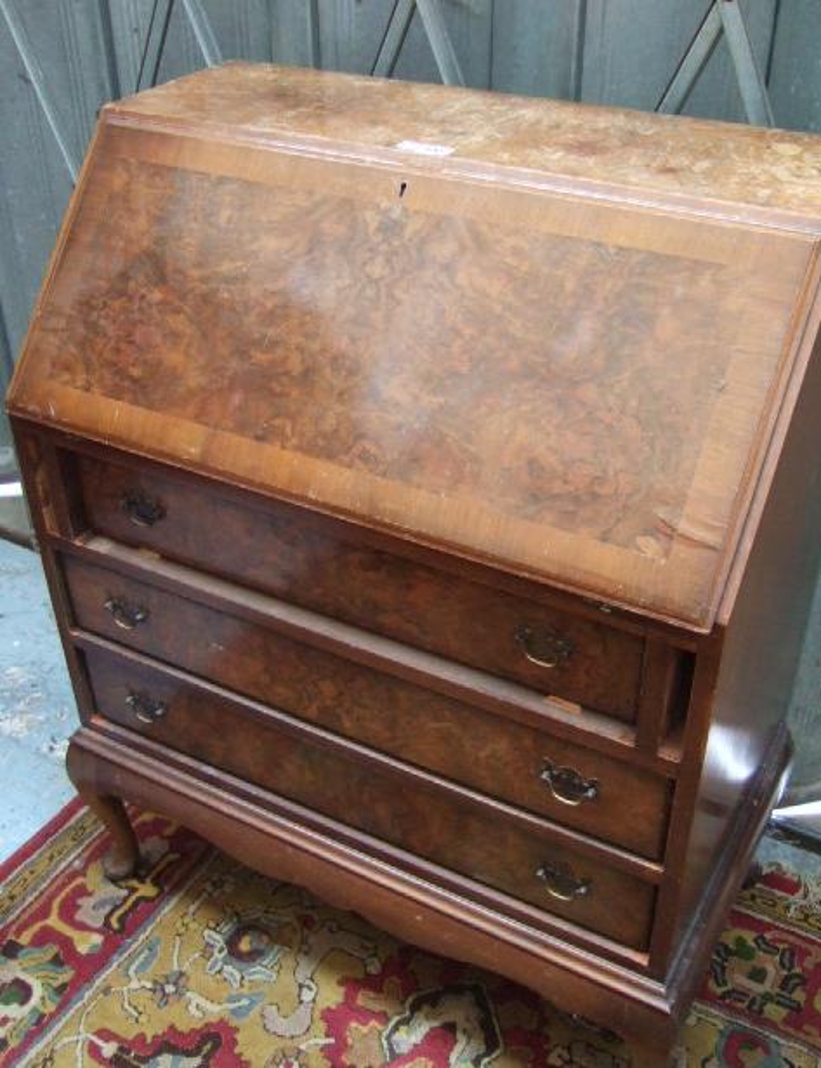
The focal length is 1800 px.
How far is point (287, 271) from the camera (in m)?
1.833
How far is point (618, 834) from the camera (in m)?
1.827
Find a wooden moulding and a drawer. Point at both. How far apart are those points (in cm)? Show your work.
Wooden moulding: at (427, 898), depth ≈ 199.6 cm
Drawer: at (382, 709), depth ≈ 191.6 cm
Gap across the image ≈ 22.3 cm
Depth gap = 199.6 - 191.6 = 8.0 cm
Straight-line distance = √(gap across the image² + depth gap²) = √(22.3² + 8.0²) = 23.7 cm
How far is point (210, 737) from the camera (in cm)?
210.5
